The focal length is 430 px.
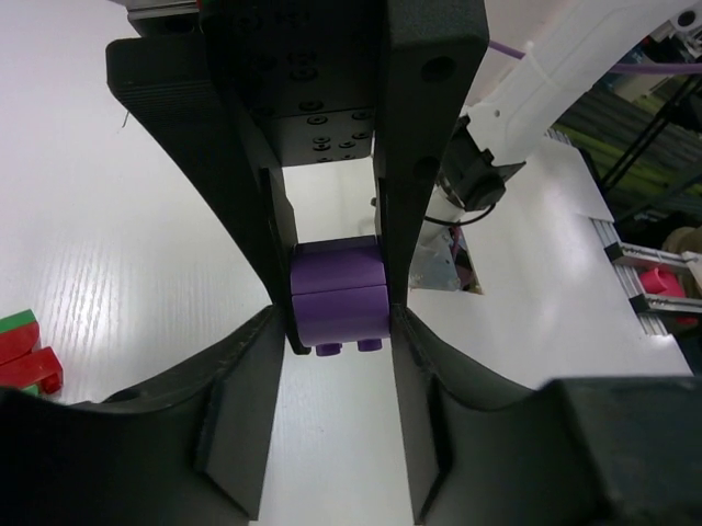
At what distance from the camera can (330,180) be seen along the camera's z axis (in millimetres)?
531

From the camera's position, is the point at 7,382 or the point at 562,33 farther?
the point at 562,33

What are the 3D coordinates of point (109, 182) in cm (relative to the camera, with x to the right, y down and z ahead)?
(-22.4, -7.4, 38.8)

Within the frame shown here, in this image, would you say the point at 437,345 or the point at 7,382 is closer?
the point at 437,345

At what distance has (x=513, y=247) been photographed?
0.659 metres

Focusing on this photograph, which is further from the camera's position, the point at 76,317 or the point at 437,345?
the point at 76,317

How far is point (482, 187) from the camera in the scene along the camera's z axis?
45.2 centimetres

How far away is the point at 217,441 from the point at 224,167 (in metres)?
0.071

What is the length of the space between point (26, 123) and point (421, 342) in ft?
1.417

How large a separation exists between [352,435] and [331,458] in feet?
0.095

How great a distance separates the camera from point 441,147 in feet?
0.394

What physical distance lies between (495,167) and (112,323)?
37.5 cm

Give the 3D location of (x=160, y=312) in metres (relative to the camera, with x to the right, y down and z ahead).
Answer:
(-0.162, 0.041, 0.356)

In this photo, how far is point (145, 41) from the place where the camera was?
0.092 metres

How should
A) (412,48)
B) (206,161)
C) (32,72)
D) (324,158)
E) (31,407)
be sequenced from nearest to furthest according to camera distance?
(31,407)
(412,48)
(206,161)
(324,158)
(32,72)

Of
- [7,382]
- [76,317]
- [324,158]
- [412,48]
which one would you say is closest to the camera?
[412,48]

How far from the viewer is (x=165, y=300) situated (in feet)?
1.186

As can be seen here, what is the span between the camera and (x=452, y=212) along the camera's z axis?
0.500 meters

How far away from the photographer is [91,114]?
41.1 centimetres

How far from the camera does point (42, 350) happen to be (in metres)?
0.278

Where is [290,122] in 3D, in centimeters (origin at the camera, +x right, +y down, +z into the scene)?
(-2.2, -4.7, 14.3)

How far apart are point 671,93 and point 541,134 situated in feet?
17.388

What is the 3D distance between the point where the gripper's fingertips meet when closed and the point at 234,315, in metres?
0.260

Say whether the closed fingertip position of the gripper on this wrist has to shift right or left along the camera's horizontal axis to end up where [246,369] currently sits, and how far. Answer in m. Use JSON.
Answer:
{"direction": "left", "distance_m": 0.018}

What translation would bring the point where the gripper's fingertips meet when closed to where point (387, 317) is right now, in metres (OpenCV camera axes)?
(0.018, 0.000, -0.001)

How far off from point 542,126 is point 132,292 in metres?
0.393

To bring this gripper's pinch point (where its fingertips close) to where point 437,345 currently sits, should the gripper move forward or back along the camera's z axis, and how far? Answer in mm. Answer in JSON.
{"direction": "back", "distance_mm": 44}
